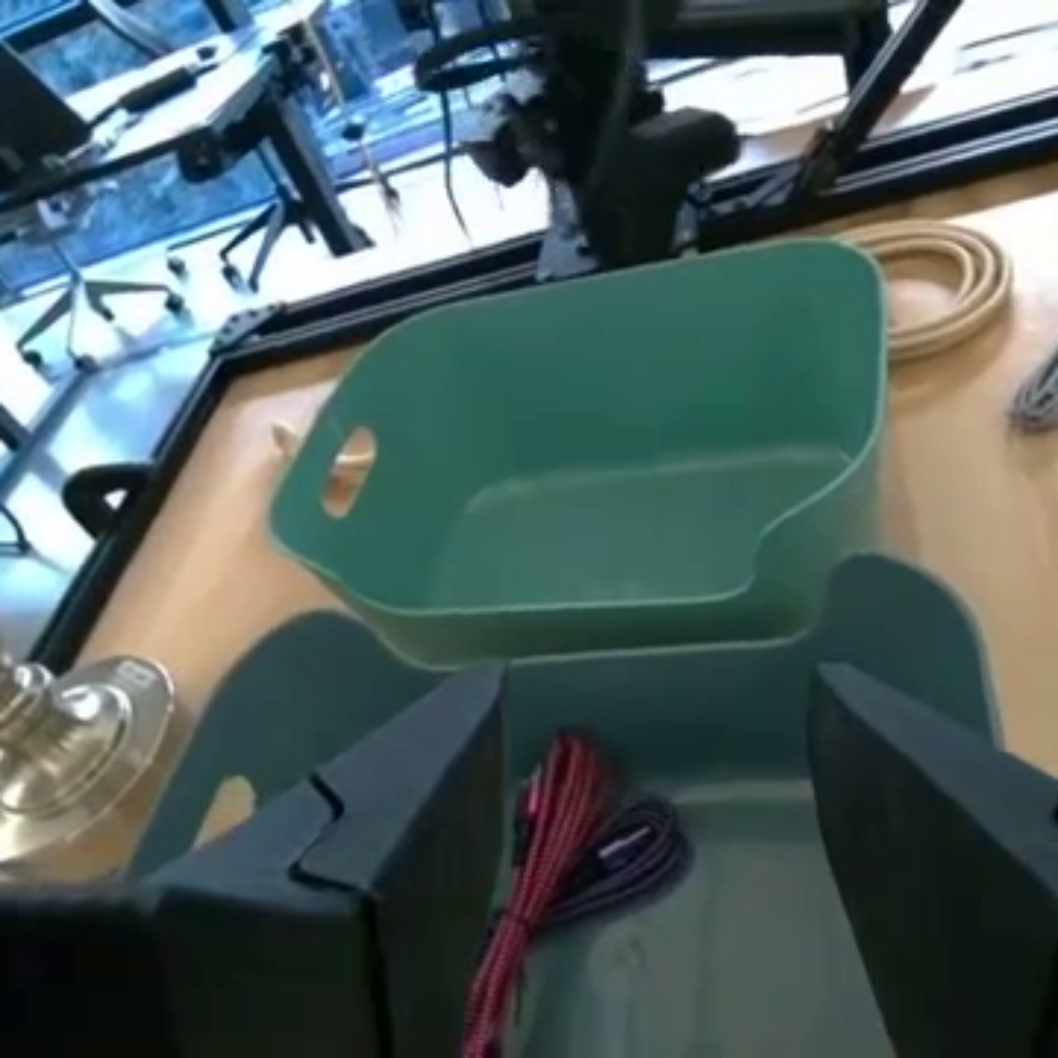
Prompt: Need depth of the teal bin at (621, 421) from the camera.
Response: The depth is 55.8 cm.

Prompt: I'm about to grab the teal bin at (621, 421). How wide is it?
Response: About 29.8 cm across.

